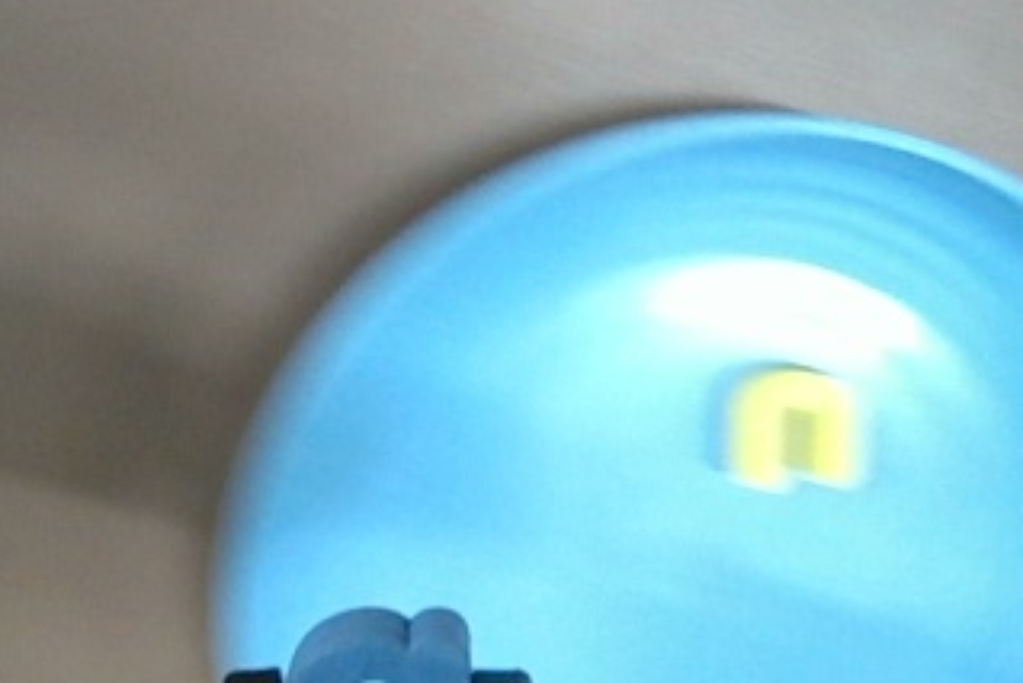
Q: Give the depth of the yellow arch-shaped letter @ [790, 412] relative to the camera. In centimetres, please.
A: 24.9cm
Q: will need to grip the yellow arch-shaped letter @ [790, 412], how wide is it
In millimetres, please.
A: 26mm
